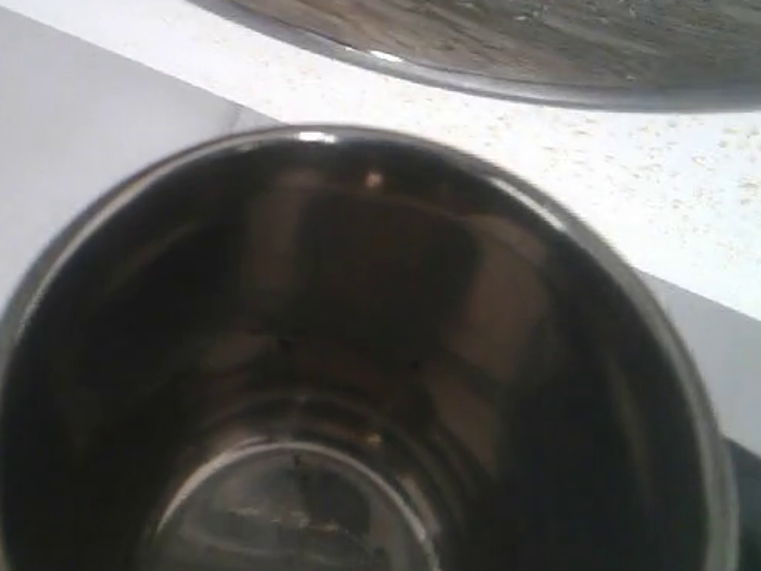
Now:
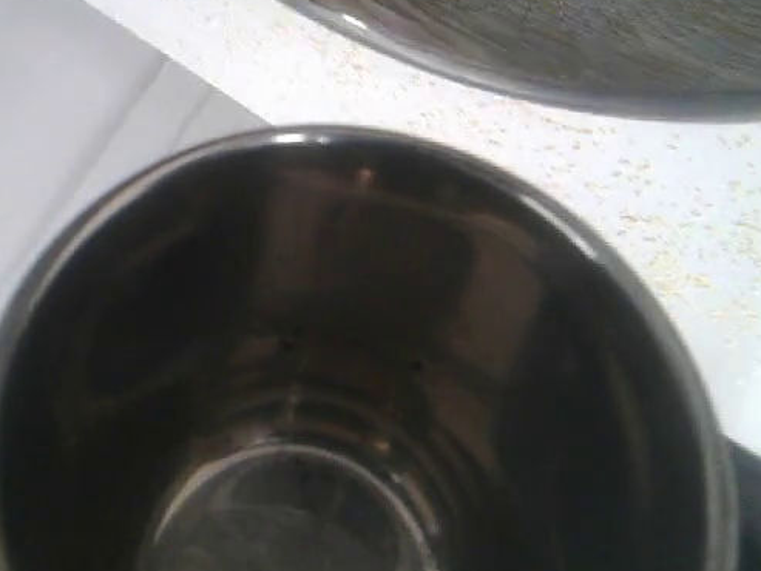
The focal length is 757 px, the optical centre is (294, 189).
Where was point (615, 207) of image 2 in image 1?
[723, 178]
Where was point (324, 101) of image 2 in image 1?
[396, 117]
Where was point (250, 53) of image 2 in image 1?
[314, 84]
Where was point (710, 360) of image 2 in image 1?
out of view
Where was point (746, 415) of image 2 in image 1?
out of view
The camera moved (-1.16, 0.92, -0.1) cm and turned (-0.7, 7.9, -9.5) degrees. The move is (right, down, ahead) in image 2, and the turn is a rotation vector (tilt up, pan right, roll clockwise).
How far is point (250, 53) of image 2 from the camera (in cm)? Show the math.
Match in image 1: (314, 84)
Lens distortion: small
Corrected for the turn = (314, 84) rotated by (0.7, -7.9, 9.5) degrees = (228, 70)
Parallax in x = 228 - 250 = -22 px
Pixels from centre = 228 - 294 = -66 px
Depth = (focal length × move right - pixels from centre × move ahead) / parallax = (757 × (-1.16) - (-66) × (-0.1)) / (-22) = (-878.12 - 6.6) / (-22) = -884.72 / (-22) = 40.2 cm
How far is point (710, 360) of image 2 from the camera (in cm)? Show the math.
Match in image 1: out of view, so can't triangulate
Estimated depth ≈ 45.2 cm
